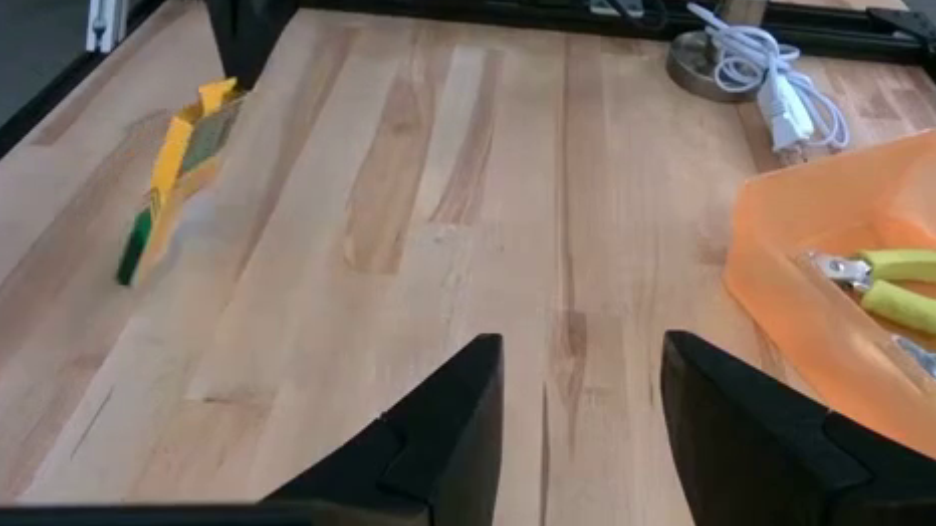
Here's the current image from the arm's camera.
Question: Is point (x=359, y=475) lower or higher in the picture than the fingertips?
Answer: In the picture, point (x=359, y=475) appears lower than the fingertips.

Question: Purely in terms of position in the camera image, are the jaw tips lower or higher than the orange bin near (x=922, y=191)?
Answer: In the camera image, the jaw tips appear lower than the orange bin near (x=922, y=191).

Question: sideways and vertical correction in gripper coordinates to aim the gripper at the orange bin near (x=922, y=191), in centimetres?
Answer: The gripper should go 25.0 centimetres right and 5.9 centimetres down.

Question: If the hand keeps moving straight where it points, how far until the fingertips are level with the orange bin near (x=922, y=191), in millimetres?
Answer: 328 millimetres.

